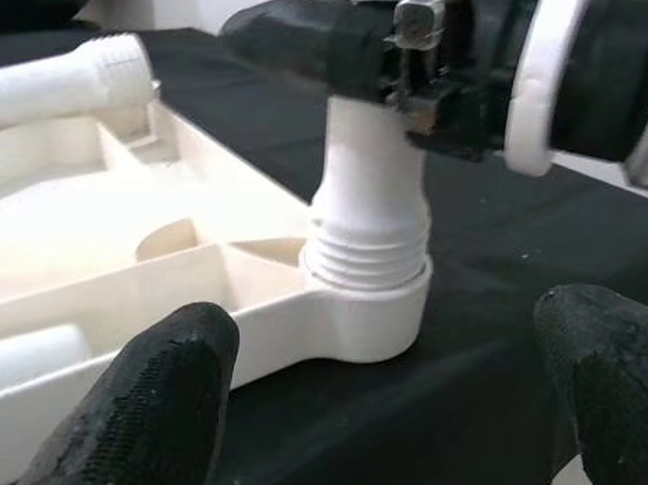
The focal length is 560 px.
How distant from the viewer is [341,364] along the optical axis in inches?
9.85

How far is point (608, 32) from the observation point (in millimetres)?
141

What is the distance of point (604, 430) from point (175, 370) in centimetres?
5.9

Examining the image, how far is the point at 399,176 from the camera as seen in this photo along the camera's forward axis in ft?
0.695

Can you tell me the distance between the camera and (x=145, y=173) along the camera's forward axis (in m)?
0.367

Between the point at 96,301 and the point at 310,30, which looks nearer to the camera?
the point at 310,30

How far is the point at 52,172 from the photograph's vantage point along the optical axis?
441 mm

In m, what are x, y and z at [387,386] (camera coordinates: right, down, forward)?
(0.028, 0.064, 0.241)

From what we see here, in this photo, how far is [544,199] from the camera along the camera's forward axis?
16.43 inches

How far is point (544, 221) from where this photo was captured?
38.7 centimetres

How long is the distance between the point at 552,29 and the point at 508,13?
0.046ft

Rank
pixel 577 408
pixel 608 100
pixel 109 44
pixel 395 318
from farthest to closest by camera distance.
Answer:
pixel 109 44 > pixel 395 318 > pixel 608 100 > pixel 577 408

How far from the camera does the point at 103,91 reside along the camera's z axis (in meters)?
0.445

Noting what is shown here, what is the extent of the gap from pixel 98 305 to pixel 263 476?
0.334 ft

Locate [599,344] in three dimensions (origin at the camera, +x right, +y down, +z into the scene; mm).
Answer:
(39, 14, 75)

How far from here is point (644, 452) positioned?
6.5cm

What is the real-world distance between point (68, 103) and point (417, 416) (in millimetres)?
359

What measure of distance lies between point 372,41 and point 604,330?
0.392ft

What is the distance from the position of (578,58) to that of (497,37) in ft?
0.075

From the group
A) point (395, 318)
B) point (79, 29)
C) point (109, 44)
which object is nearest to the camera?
point (395, 318)

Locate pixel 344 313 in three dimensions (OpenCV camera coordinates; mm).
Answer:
(9, 30, 231)

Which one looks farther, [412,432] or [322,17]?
[412,432]

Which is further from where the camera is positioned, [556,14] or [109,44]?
[109,44]
